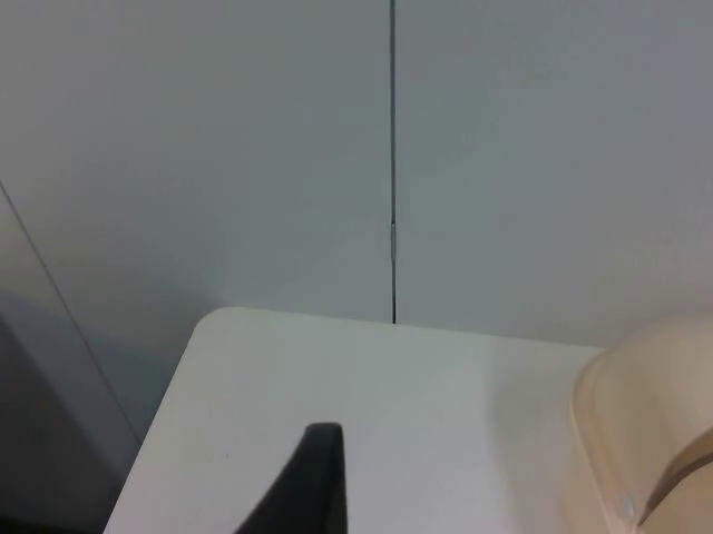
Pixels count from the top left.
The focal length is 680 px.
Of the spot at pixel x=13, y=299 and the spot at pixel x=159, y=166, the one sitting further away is the spot at pixel x=13, y=299.
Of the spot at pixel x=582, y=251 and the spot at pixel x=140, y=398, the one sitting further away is the spot at pixel x=140, y=398.
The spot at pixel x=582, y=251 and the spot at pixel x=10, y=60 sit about 51.5 centimeters from each other.
